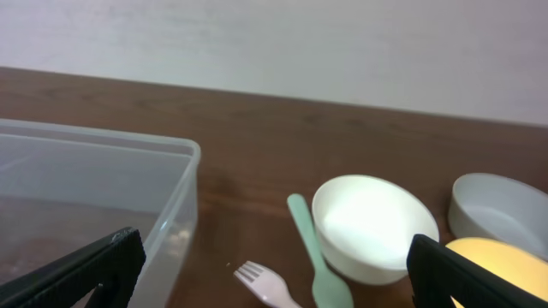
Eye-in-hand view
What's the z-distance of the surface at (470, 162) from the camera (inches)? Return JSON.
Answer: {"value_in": 17}
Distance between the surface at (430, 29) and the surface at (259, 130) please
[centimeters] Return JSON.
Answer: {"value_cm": 35}
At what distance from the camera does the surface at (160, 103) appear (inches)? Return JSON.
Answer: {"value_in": 22}
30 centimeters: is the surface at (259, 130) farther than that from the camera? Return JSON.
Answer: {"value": true}
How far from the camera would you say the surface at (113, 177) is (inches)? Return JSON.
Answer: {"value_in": 12}
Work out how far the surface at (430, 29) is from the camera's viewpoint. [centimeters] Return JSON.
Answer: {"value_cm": 48}
